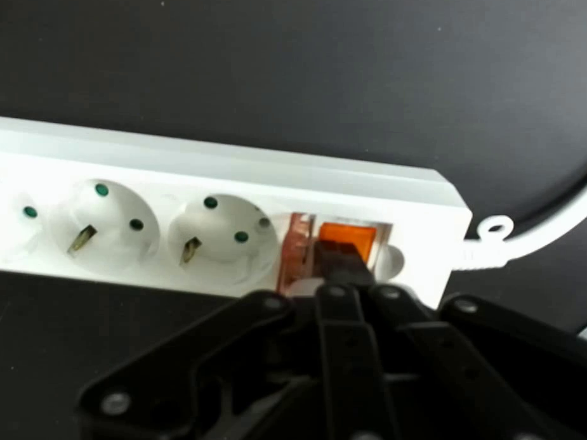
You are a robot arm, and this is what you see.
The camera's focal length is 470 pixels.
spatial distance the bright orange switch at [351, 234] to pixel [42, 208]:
11.6 centimetres
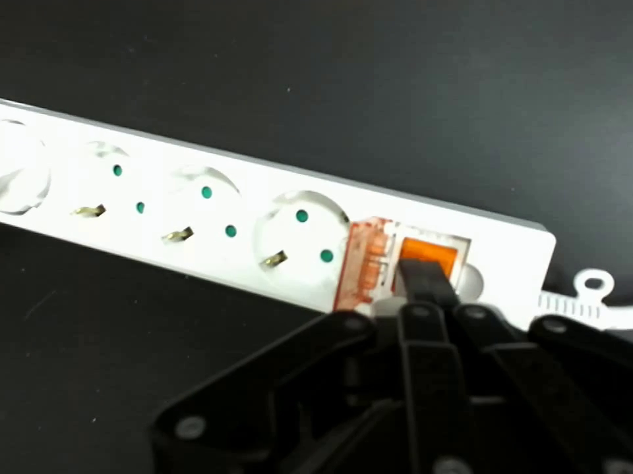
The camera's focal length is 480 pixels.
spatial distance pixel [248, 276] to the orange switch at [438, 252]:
7.5 centimetres
